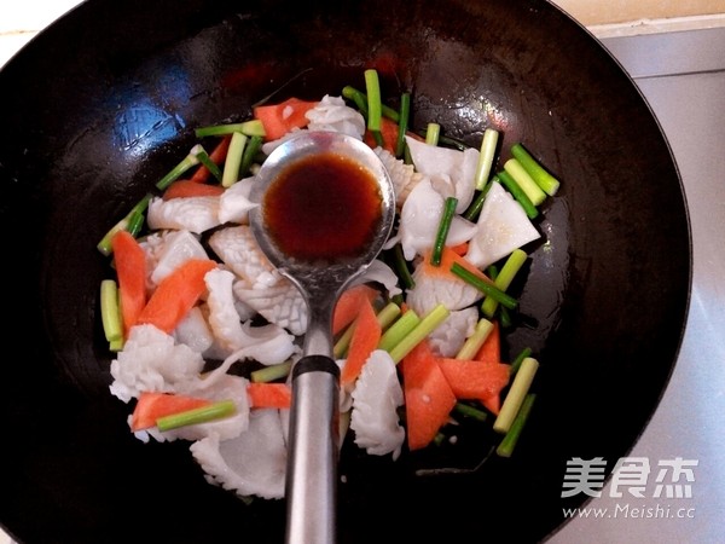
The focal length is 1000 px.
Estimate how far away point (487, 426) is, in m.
0.502
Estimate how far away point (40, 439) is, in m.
0.473
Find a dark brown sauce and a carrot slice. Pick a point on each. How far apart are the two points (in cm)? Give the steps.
Dark brown sauce: at (323, 208), depth ≈ 53.7 cm
Carrot slice: at (424, 395), depth ≈ 49.3 cm
Difference across the image ≈ 10.8 cm
Depth difference = 53.7 - 49.3 = 4.4 cm
Straight-line distance = √(difference across the image² + depth difference²) = √(10.8² + 4.4²) = 11.7 cm
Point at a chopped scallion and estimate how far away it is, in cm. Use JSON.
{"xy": [444, 230], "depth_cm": 52.3}
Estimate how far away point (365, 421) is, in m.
0.481
